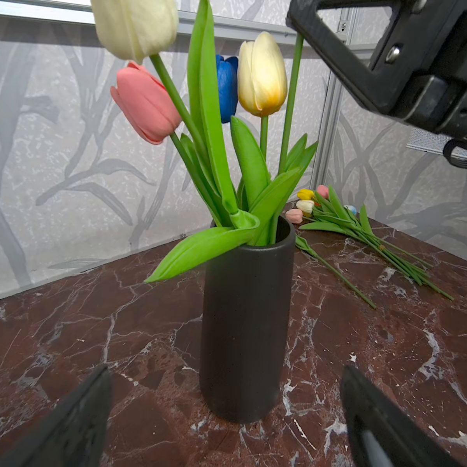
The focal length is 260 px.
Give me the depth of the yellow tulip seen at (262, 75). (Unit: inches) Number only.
6.7
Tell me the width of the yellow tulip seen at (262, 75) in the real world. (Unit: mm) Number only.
32
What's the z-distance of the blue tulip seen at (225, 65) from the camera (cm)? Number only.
18.8
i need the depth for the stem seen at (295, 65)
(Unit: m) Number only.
0.179
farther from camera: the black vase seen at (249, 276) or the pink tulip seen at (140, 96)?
black vase
